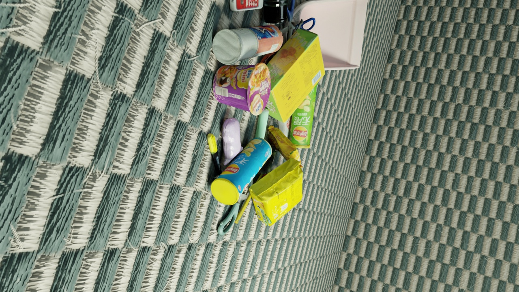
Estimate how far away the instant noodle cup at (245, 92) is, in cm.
81.5
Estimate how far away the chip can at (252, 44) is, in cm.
84.5
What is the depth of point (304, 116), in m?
1.14
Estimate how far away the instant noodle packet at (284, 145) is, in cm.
111.0
